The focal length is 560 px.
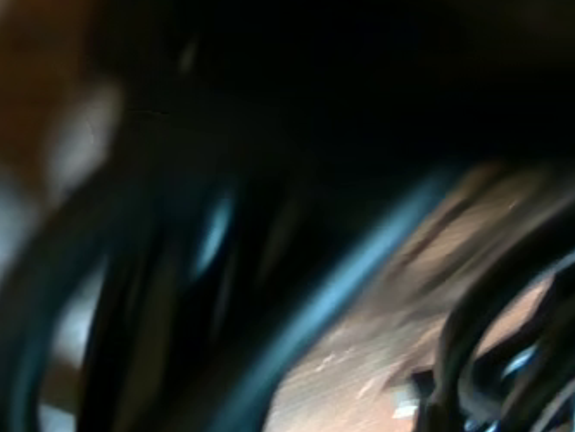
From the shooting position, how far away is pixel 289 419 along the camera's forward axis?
0.127m

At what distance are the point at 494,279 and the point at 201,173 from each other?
0.080 meters

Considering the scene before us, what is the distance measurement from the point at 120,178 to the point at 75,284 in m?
0.015

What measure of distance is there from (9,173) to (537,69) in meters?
0.070

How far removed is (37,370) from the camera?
0.070 m

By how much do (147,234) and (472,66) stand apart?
4.7 cm

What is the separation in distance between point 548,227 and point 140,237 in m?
0.082

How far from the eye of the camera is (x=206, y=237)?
69 mm

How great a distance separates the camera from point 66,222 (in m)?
0.060

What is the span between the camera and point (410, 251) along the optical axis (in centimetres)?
10.5

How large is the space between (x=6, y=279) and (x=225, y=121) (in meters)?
0.030

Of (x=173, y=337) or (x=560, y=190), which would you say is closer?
(x=173, y=337)

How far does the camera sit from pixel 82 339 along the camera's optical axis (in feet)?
0.243

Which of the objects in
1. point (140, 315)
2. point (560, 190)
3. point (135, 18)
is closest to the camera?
point (135, 18)

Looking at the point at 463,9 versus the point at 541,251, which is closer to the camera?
the point at 463,9

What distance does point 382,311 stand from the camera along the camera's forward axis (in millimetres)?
116

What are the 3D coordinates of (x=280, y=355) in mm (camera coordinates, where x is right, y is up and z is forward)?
(-1, -18, 74)

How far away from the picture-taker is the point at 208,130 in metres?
0.062

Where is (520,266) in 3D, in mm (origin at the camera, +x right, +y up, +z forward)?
(48, -11, 115)

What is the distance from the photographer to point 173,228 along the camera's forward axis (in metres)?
0.067

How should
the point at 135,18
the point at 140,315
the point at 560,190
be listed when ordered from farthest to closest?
the point at 560,190 > the point at 140,315 > the point at 135,18

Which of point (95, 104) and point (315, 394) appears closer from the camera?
point (95, 104)

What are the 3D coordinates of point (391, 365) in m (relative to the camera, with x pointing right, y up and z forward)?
(0.026, -0.037, 0.138)
